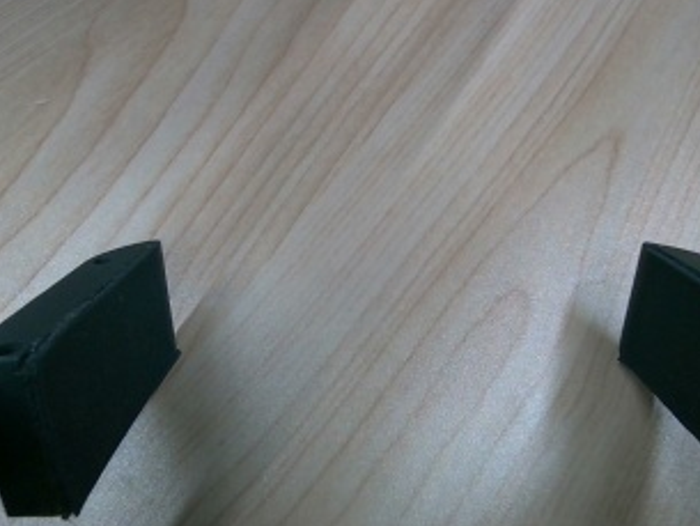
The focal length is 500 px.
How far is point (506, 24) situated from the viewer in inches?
5.37

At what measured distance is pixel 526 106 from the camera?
124 mm

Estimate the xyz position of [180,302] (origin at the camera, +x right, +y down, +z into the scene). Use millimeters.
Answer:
(-35, 8, 104)

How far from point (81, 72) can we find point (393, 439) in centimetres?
11.9

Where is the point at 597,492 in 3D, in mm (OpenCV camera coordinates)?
(45, 41, 89)

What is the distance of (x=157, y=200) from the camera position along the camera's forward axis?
11.4 centimetres

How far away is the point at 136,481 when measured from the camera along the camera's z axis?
90mm

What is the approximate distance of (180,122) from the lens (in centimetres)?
12.3

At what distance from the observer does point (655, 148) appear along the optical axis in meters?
0.119

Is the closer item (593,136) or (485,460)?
(485,460)

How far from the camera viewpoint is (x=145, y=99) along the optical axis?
0.125m

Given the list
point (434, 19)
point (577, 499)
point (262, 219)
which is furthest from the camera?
point (434, 19)

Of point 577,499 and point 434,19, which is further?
point 434,19

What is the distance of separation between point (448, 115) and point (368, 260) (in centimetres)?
4.4

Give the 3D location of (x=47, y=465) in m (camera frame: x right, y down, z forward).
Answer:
(-0.037, 0.025, 0.061)

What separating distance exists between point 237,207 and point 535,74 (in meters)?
0.084

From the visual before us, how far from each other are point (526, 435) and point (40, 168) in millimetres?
121

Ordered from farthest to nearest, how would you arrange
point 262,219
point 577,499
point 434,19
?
1. point 434,19
2. point 262,219
3. point 577,499

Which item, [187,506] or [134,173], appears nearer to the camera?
[187,506]

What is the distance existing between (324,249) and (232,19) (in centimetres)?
7.5

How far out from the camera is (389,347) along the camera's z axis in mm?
99

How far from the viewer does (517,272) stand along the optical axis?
106 millimetres

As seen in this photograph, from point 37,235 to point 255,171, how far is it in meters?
0.050
